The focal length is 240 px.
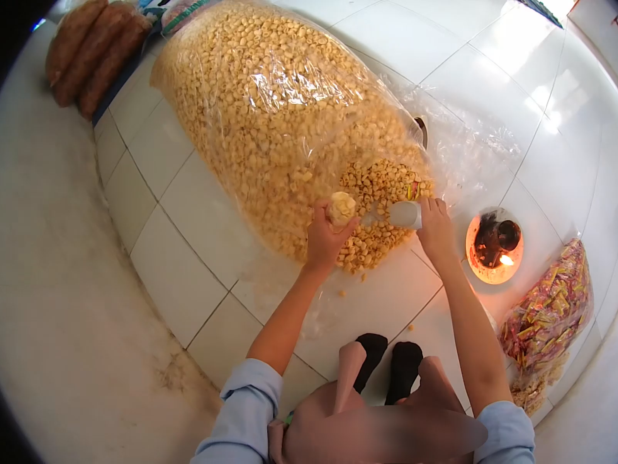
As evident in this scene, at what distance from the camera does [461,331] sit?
27.0cm

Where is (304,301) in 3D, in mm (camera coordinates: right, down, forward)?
(-8, 112, 372)

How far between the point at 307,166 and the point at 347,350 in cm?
35.2

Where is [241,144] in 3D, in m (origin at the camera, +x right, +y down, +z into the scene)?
(-0.136, -0.173, 0.436)

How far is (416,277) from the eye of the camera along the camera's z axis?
0.507m

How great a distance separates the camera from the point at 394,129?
1.505ft

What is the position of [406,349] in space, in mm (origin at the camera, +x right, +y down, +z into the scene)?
(240, 293, 503)

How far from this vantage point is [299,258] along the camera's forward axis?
1.629 ft

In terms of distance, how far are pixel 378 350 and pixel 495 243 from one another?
1.243 feet

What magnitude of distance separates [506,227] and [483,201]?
9.7 centimetres

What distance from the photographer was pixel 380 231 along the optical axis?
0.523m

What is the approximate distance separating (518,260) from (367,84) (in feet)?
1.891

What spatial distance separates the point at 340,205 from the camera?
352 mm

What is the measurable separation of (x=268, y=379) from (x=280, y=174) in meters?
0.366

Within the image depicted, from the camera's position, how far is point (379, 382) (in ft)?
1.562

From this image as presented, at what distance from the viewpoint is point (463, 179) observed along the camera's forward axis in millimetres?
465

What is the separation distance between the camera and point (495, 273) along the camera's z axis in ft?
1.506
